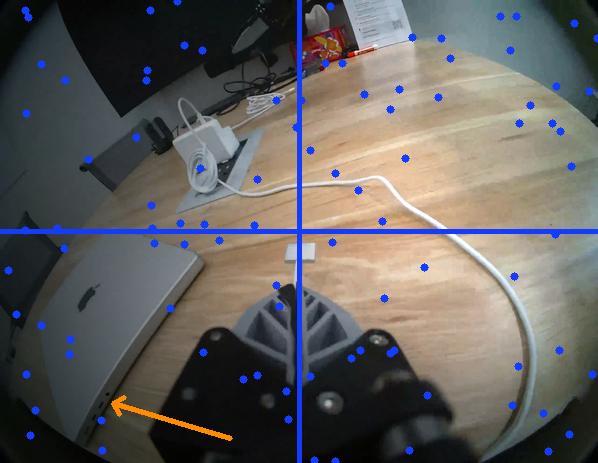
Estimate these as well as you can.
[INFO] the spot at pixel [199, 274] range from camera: 9 inches
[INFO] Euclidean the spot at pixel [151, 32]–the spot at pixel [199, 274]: 46 inches
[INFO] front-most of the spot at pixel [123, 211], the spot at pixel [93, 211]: the spot at pixel [123, 211]
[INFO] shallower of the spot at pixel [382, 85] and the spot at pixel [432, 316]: the spot at pixel [432, 316]
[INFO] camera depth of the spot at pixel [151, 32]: 30 inches
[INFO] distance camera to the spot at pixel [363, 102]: 15 inches
